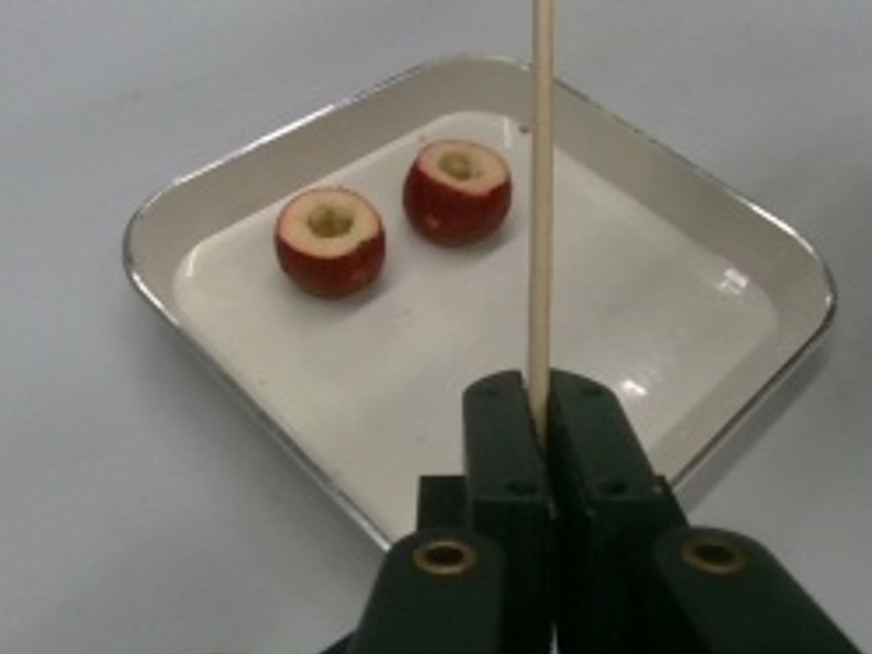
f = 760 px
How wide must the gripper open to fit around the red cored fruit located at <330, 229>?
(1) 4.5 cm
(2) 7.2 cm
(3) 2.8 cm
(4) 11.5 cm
(3)
